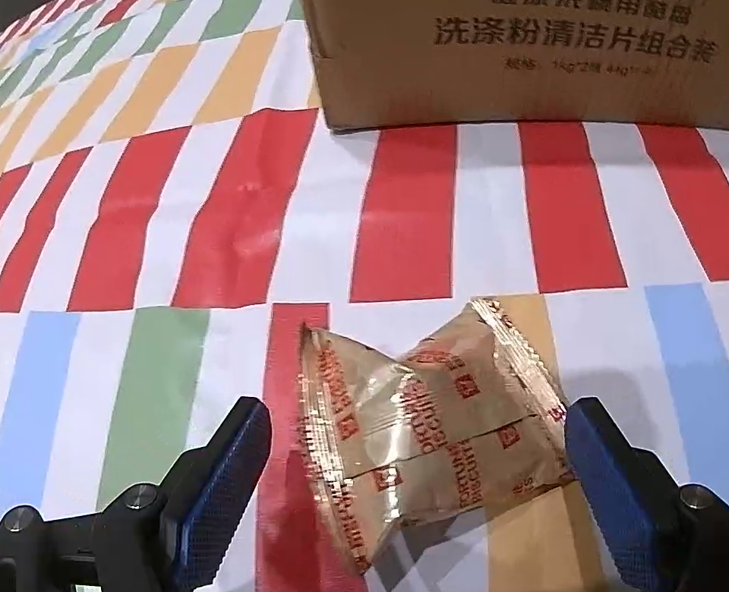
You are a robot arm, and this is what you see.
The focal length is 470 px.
How far away from the viewer does the gold biscuit packets at [435, 433] sit, in centimeters? Leave out the unit. -> 11.2
How far away from the viewer does the table at [44, 257] sit, in centimeters? Leave out the unit. -> 20.6
How far away from the viewer does point [588, 335] sit, in centimeters? Leave out the unit. -> 14.9
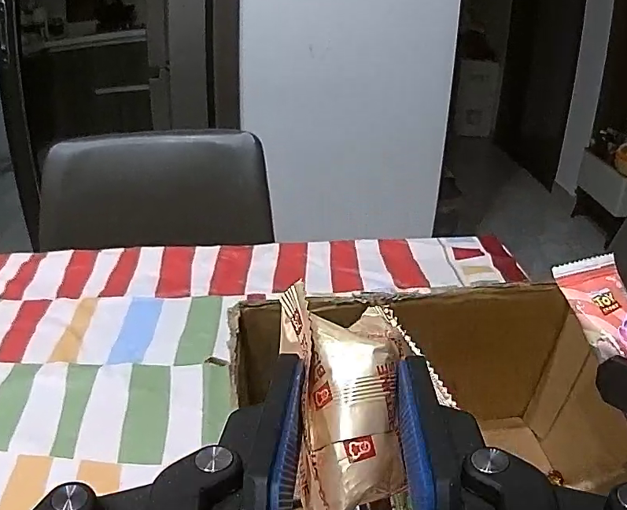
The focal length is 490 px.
How far away from the viewer does the open box at [514, 342] sit, in centimeters? Leave out the unit. -> 31.5
How far away from the viewer does the gold packet at [353, 405] sit, in centimeters? Leave out the unit. -> 11.6
How far away from the viewer does point [18, 143] sit, in centimeters? Leave out the unit. -> 135.6
